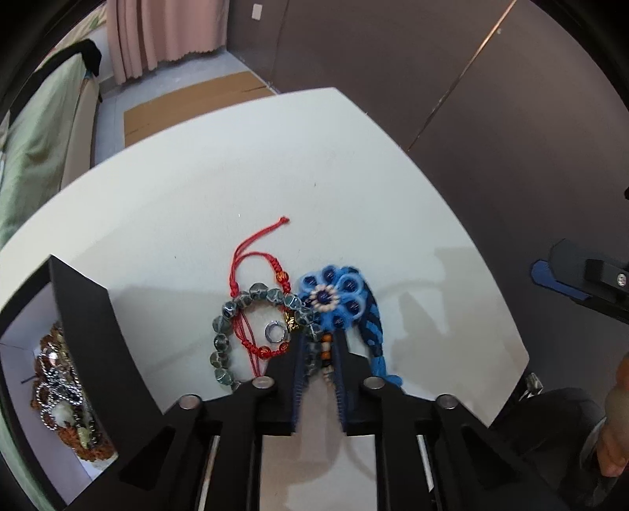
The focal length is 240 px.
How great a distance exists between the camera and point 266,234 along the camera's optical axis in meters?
0.15

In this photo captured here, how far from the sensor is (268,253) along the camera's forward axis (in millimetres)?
144

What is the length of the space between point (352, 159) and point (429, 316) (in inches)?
5.35

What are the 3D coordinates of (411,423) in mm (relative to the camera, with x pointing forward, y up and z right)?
(57, -44, 28)

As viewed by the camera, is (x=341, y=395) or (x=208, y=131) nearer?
(x=341, y=395)

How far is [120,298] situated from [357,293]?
5.68 inches

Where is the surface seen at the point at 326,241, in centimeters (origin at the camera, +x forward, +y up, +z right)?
(15.4, 2.0, 0.6)

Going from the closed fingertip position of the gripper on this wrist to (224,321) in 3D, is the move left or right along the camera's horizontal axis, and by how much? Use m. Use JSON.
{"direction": "left", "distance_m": 0.049}

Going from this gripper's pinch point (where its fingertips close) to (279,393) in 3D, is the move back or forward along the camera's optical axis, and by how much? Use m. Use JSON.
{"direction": "back", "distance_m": 0.054}

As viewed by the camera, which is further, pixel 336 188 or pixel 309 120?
pixel 309 120

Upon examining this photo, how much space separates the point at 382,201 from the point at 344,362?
0.419 feet

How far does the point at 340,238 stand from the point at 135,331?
0.469 feet

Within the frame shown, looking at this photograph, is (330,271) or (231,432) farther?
(330,271)

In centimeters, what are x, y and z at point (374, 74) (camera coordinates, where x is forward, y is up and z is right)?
(47.3, 53.3, 15.4)

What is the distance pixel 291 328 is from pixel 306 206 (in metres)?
0.08

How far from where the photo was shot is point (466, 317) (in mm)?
158

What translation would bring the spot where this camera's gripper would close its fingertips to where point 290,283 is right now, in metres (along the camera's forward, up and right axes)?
(0.010, 0.029, -0.015)

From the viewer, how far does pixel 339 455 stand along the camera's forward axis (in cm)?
11.2

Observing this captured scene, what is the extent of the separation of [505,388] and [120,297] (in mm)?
299

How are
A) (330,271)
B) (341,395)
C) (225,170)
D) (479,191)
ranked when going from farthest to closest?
(479,191) → (225,170) → (330,271) → (341,395)

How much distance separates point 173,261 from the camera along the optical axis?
12.9cm

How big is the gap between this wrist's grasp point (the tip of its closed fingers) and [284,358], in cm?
3.8

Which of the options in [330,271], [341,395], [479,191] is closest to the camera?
[341,395]

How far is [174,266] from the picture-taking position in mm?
128

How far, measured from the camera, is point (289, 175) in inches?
6.51

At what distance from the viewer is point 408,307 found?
151mm

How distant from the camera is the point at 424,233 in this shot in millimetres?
173
